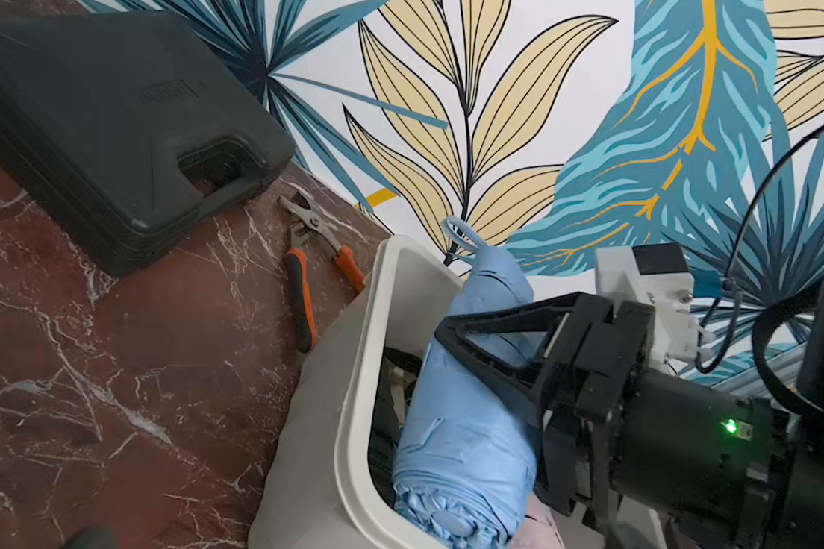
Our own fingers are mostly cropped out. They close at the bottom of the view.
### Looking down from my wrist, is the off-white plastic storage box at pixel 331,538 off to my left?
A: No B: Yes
B: Yes

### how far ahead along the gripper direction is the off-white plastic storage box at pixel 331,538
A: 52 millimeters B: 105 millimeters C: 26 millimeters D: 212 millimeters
B: 105 millimeters

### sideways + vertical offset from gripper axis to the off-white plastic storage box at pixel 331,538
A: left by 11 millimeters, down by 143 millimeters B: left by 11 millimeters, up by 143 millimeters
A: left by 11 millimeters, down by 143 millimeters

